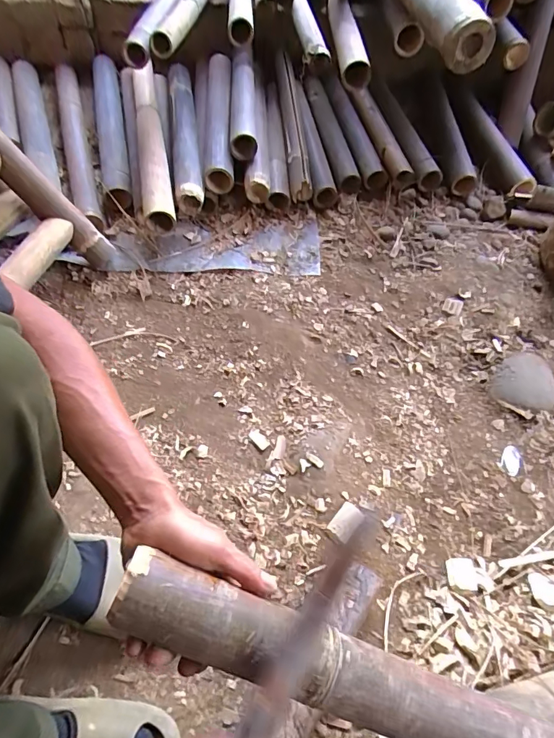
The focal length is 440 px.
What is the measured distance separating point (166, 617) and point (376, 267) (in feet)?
2.643

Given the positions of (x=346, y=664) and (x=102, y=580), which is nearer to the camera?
(x=346, y=664)

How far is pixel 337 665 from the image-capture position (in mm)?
333

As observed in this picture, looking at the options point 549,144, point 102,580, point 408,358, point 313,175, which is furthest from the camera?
point 549,144

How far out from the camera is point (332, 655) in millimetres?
335

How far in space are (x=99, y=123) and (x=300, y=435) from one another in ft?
3.102

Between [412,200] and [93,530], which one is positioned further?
[412,200]

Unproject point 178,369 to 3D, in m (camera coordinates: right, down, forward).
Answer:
(-0.177, 0.001, 0.784)

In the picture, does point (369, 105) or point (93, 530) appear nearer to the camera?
point (93, 530)

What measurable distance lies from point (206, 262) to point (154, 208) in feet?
0.472

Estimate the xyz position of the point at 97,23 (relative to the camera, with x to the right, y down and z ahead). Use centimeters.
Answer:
(-47.7, -91.9, 115.5)

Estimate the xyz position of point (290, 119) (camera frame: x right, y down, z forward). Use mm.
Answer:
(34, -610, 1063)

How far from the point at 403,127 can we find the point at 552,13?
58.5 centimetres

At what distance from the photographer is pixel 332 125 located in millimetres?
1107

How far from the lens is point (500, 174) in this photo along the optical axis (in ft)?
4.004

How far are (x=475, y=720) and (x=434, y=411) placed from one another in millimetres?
476

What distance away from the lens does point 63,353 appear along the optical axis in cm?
38.8

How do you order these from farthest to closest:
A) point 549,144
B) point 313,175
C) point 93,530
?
point 549,144, point 313,175, point 93,530

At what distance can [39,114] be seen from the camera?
3.445 ft

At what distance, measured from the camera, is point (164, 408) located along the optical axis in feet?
2.426

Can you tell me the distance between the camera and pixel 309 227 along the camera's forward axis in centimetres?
99.3

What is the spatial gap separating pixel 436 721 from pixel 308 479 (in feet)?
1.155

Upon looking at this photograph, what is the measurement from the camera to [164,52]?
0.828 metres
